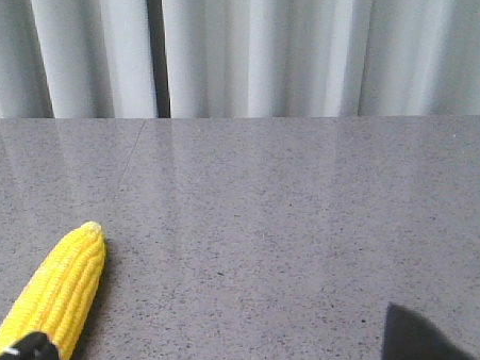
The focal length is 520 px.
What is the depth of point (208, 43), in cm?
72.8
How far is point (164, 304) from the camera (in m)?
0.431
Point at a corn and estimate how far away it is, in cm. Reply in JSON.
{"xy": [52, 306], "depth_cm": 36.5}
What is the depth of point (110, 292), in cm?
44.5
